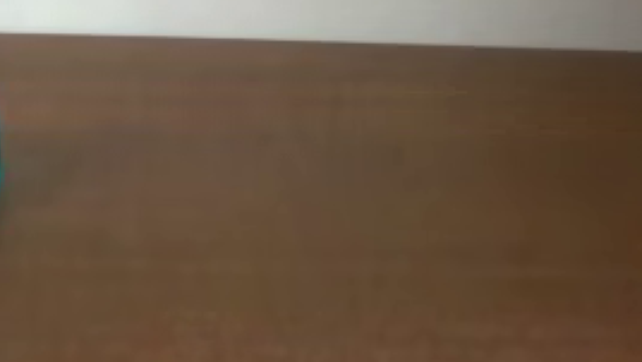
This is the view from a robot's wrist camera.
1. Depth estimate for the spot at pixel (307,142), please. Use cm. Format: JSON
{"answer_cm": 50.3}
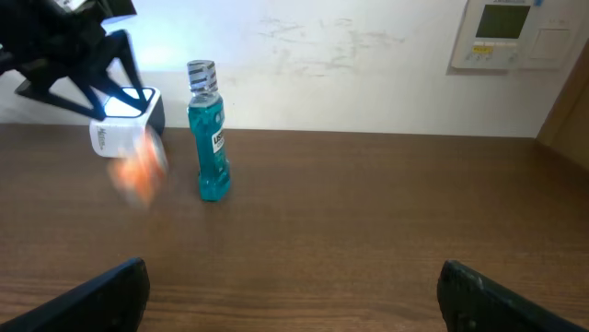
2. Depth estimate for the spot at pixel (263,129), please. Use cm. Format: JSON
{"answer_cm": 62.9}
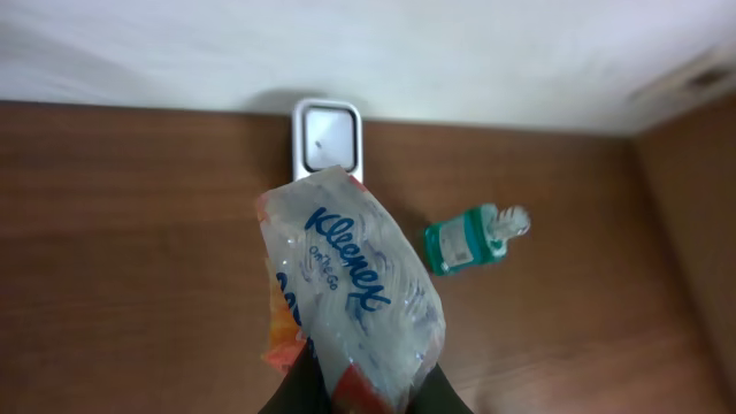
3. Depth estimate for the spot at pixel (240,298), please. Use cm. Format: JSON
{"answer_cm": 44.1}
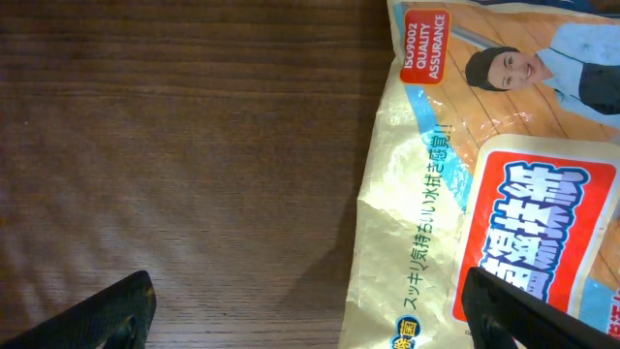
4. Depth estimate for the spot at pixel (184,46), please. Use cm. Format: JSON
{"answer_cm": 15.4}
